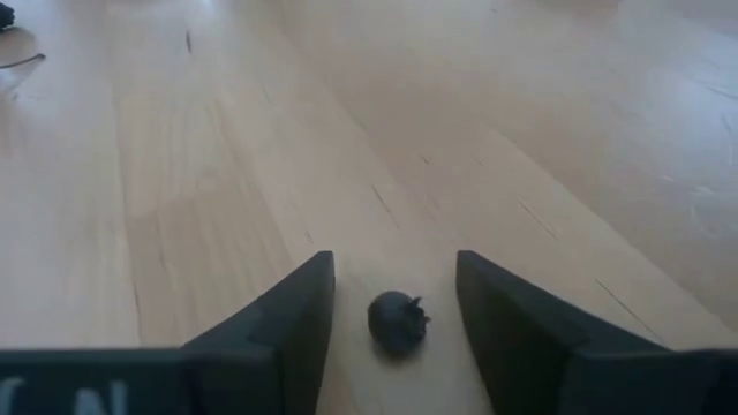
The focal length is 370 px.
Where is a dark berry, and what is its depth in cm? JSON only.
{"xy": [397, 321], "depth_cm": 9.6}
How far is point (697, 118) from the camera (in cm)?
14.5
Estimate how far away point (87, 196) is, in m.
0.137
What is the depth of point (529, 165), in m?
0.134
